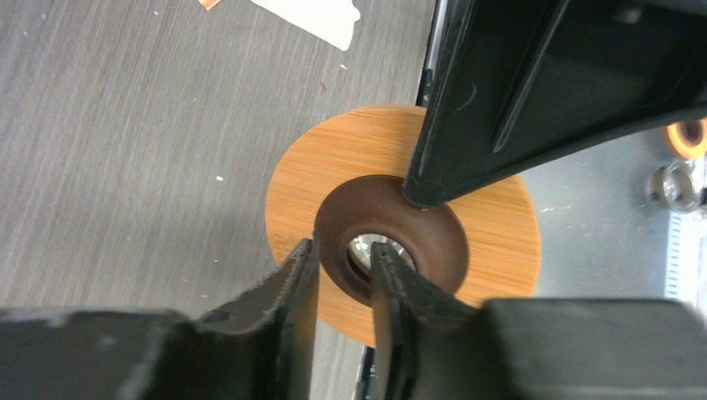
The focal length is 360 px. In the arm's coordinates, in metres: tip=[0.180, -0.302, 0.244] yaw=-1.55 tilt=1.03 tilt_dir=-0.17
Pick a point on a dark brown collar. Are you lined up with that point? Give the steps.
Dark brown collar: at (442, 242)
Spot straight below the gripper: (345, 245)
Error right in the picture ≈ 0.034 m
Error up in the picture ≈ 0.001 m
Picture right, in the arm's axes = (cos(yaw), sin(yaw)) = (cos(-1.55), sin(-1.55)) = (0.021, -1.000)
Picture up, in the arm's axes = (-sin(yaw), cos(yaw)) = (1.000, 0.021)
Move = error right × picture right + error up × picture up = 0.034 × (0.021, -1.000) + 0.001 × (1.000, 0.021) = (0.002, -0.034) m
Goal = tip + move = (0.180, -0.302) + (0.002, -0.034) = (0.182, -0.336) m
Distance to move = √(0.002² + (-0.034)²) = 0.034 m
Lined up (within 0.02 m)? 0.034 ≥ 0.02, so no
